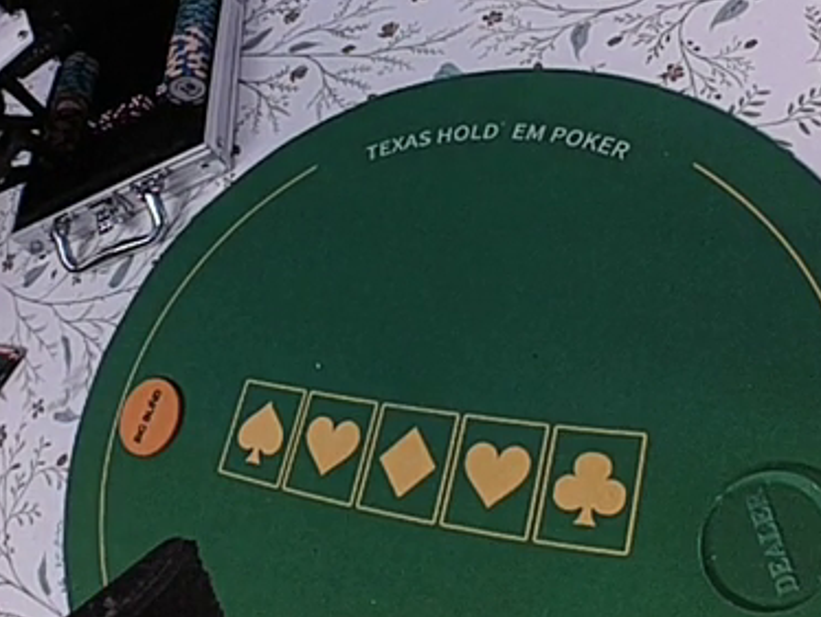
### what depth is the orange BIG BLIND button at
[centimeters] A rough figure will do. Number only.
40

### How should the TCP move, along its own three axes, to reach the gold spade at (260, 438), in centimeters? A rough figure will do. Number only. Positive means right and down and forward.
(-14, 18, 22)

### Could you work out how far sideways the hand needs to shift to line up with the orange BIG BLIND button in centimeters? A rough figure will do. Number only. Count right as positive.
-22

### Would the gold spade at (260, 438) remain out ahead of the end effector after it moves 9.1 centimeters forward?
yes

